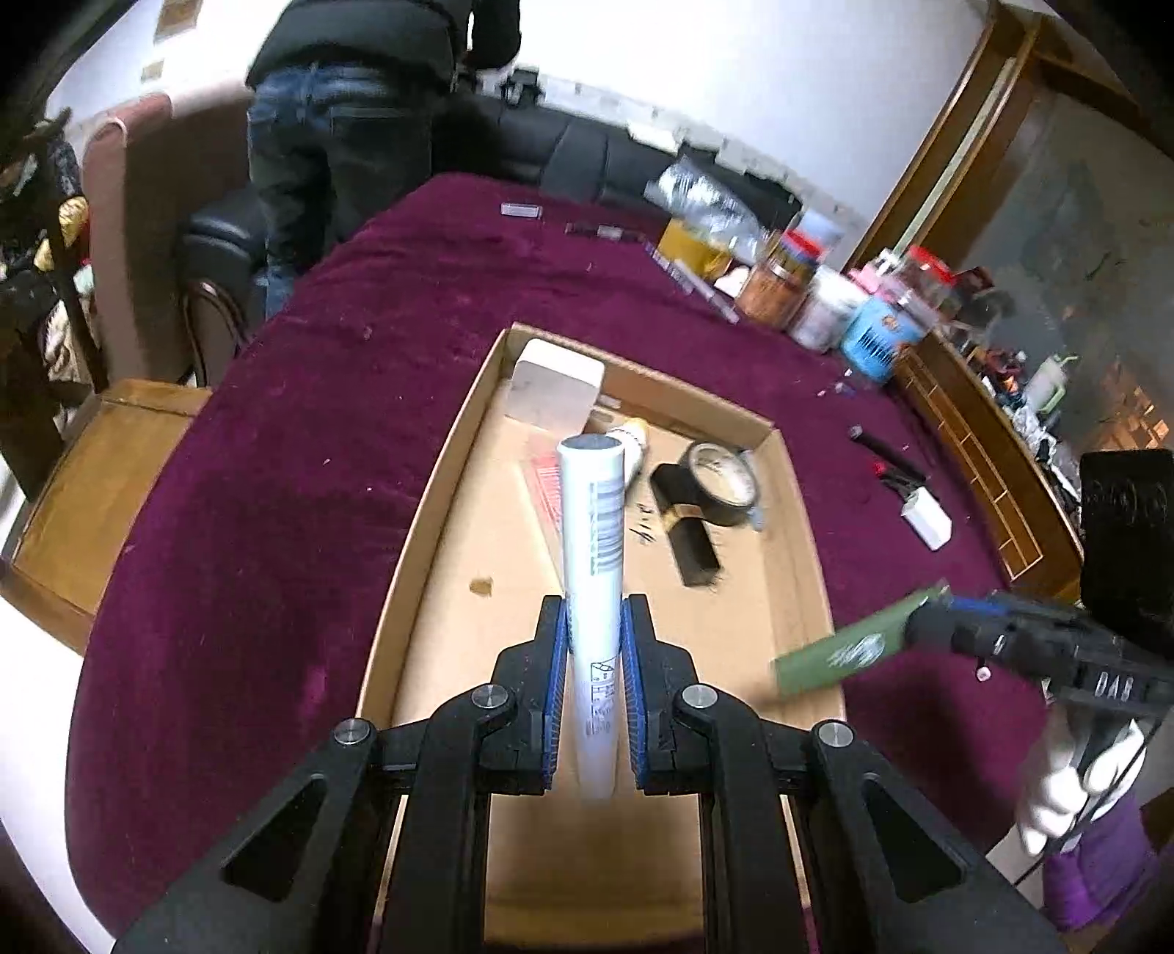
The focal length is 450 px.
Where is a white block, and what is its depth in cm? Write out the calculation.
Position in the image: (556, 382)
Endpoints: (512, 374), (593, 406)
Apparent size = √((593 − 512)² + (406 − 374)²) = 87 px
True size ≈ 4.9 cm
Distance = focal length × true size ÷ apparent size = 450 × 4.9 ÷ 87 = 25.3 cm
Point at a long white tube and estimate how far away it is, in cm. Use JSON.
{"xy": [588, 459], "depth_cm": 9.4}
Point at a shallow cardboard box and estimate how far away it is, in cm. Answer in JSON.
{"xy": [577, 872], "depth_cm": 12.9}
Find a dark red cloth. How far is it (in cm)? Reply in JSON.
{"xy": [242, 604], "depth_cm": 14.2}
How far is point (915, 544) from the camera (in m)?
0.365
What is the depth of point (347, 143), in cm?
48.8
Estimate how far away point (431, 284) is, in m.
0.323
